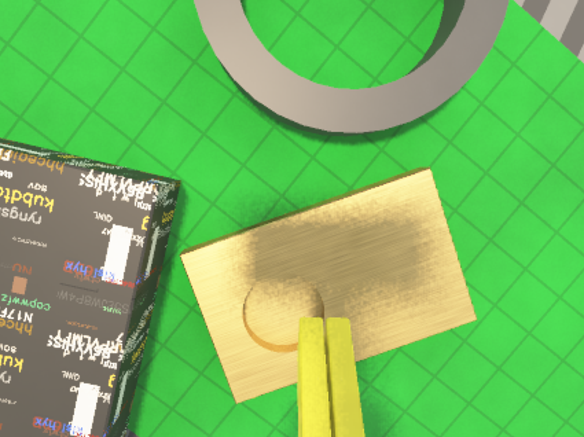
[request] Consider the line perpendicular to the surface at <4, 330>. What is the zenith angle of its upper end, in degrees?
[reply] 0
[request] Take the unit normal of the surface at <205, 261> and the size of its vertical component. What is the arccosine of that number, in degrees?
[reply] 0
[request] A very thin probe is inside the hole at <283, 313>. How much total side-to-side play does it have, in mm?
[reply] 30
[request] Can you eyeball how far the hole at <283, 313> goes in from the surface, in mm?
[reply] 8
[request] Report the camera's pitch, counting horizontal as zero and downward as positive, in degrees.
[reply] 83
